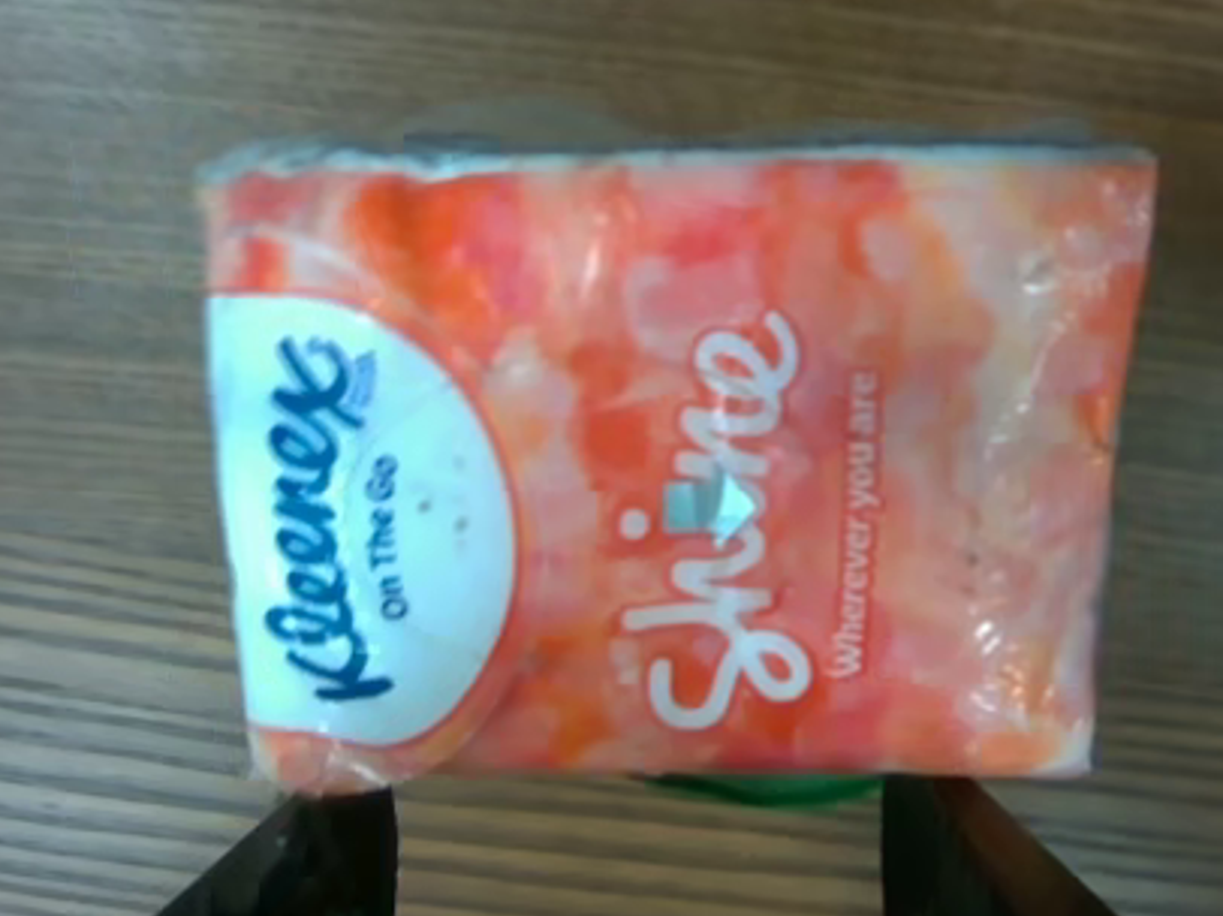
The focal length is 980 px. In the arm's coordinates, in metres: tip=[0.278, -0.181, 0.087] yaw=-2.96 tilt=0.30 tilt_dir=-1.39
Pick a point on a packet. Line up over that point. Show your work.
Packet: pixel (667, 399)
Where the gripper would land: (641, 549)
Offset right in the image ~ 0.002 m
Offset up in the image ~ 0.041 m
Image right, in the arm's axes = (cos(yaw), sin(yaw)) = (cos(-2.96), sin(-2.96)) = (-0.984, -0.181)
Image up, in the arm's axes = (-sin(yaw), cos(yaw)) = (0.181, -0.984)
Move = offset right * image right + offset up * image up = 0.002 * (-0.984, -0.181) + 0.041 * (0.181, -0.984) = (0.005, -0.041) m
Target = tip + move = (0.278, -0.181) + (0.005, -0.041) = (0.283, -0.222) m
Length of the move = sqrt(0.005**2 + (-0.041)**2) = 0.041 m
Already lined up (within 0.02 m)? 0.041 >= 0.02, so no
